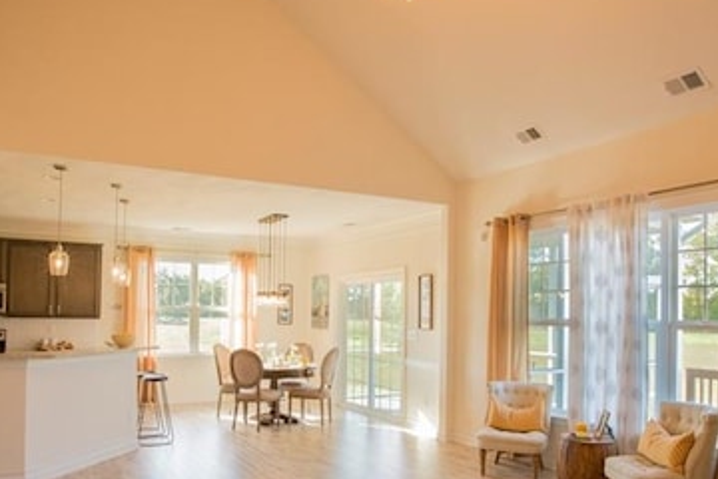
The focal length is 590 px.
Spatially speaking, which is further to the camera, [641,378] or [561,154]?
[561,154]

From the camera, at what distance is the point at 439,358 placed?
6688 millimetres

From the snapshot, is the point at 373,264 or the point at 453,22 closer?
the point at 453,22

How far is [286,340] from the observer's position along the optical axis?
32.5ft

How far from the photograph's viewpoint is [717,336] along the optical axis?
174 inches

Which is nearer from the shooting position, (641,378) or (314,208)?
(641,378)

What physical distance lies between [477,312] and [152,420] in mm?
4467

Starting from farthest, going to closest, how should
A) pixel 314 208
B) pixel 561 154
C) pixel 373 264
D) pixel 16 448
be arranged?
pixel 373 264, pixel 314 208, pixel 561 154, pixel 16 448

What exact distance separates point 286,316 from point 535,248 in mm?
5086

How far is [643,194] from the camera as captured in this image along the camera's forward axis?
4816 mm

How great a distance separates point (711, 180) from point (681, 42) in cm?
100

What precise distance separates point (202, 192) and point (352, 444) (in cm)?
312

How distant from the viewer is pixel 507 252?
5.93 metres

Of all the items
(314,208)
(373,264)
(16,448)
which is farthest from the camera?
(373,264)

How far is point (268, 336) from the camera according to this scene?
9.77 metres

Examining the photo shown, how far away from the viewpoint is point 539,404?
5269mm

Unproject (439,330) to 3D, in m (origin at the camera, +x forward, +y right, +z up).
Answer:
(6.74, 0.92, -1.05)

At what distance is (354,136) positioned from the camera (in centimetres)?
607

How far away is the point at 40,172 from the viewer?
17.2 feet

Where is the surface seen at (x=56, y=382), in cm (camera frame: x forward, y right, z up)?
(501, -264, -125)

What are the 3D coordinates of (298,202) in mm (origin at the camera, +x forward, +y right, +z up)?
(6511, -668, 379)

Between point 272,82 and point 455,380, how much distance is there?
3664 millimetres

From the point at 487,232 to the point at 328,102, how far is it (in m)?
2.12
